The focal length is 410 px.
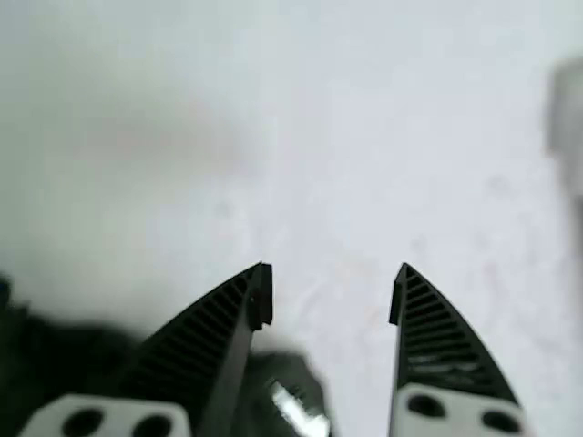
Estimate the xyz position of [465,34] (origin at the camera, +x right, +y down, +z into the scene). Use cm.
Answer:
(7.8, -8.2, 18.4)

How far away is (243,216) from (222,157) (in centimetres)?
3.1

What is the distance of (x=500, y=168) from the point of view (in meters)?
0.193

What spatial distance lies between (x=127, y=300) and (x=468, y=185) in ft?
0.600

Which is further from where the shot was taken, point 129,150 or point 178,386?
point 129,150

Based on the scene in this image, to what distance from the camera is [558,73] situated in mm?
184

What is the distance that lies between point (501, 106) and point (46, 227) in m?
0.233

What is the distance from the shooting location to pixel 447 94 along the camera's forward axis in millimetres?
189

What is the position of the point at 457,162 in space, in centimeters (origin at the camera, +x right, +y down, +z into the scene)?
(7.8, -2.6, 19.4)

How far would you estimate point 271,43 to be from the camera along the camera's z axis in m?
0.191

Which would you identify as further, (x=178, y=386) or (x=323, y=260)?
(x=323, y=260)

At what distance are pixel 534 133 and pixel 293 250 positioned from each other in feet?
0.409

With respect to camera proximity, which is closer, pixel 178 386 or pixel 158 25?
pixel 178 386

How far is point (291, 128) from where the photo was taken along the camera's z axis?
0.197 m

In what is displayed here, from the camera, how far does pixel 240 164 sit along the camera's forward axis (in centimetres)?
20.2

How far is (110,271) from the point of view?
218 millimetres

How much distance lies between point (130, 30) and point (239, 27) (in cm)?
5.2

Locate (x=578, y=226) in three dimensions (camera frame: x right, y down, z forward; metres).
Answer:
(0.136, 0.004, 0.195)

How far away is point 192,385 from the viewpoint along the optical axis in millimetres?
85

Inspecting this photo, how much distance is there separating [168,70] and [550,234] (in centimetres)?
19.8

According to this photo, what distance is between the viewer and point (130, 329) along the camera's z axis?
223mm
